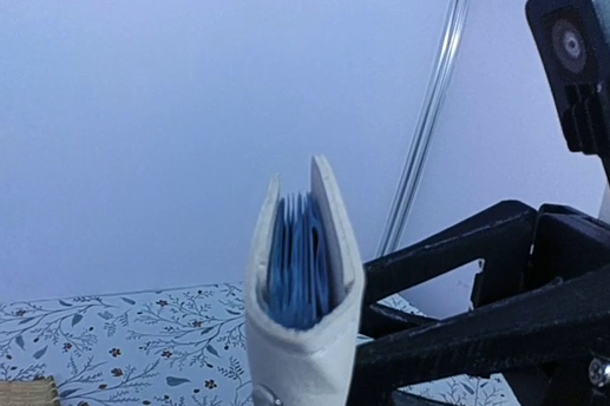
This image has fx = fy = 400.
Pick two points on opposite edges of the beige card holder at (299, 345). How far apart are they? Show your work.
Actual size ≈ 1.5 cm
Opposite edges: (247, 338), (355, 338)
Size in the image = 355 - 247 = 108 px
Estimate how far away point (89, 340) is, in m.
0.51
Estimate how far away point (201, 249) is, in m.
0.69
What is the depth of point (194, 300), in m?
0.67
